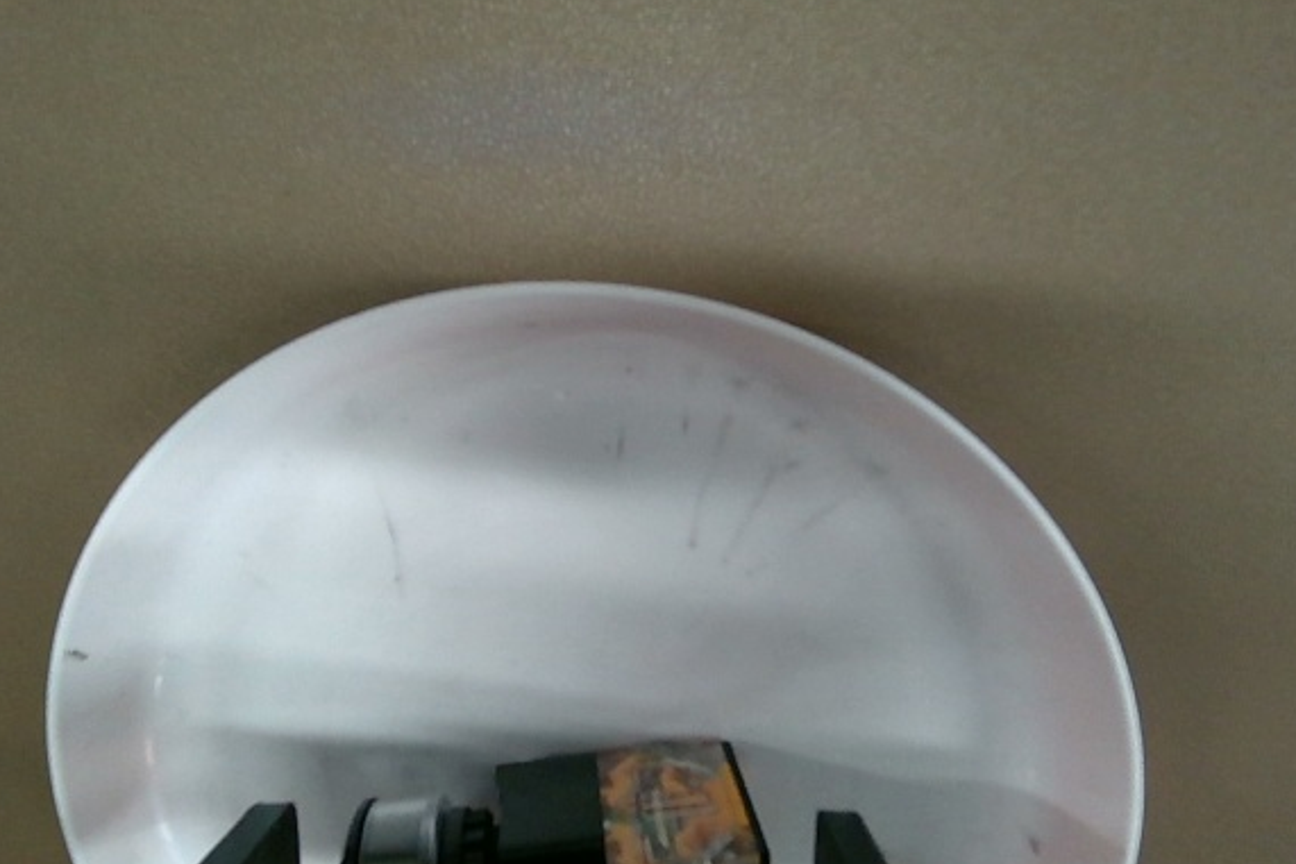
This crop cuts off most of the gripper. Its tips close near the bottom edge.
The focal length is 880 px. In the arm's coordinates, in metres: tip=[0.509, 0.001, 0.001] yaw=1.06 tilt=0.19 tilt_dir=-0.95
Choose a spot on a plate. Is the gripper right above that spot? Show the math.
Plate: at (489, 524)
Going straight down, the gripper lands at: (565, 832)
Error right in the picture ≈ -0.012 m
Error up in the picture ≈ 0.059 m
Picture right, in the arm's axes = (cos(yaw), sin(yaw)) = (cos(1.06), sin(1.06)) = (0.489, 0.872)
Picture up, in the arm's axes = (-sin(yaw), cos(yaw)) = (-0.872, 0.489)
Move = error right × picture right + error up × picture up = -0.012 × (0.489, 0.872) + 0.059 × (-0.872, 0.489) = (-0.057, 0.018) m
Target = tip + move = (0.509, 0.001) + (-0.057, 0.018) = (0.452, 0.019) m
Distance to move = √((-0.057)² + 0.018²) = 0.060 m
Lined up (within 0.02 m)? 0.060 ≥ 0.02, so no
